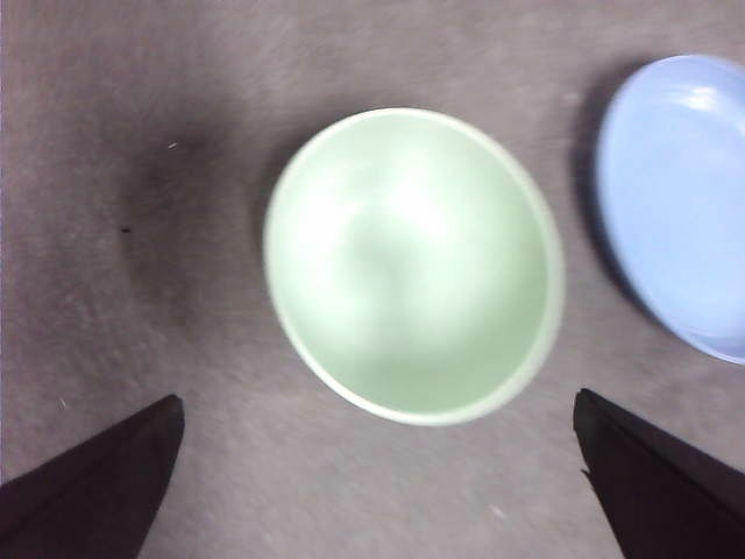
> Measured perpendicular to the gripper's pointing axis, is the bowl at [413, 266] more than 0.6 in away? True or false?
True.
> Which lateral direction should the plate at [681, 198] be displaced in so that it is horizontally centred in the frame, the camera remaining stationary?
Left.
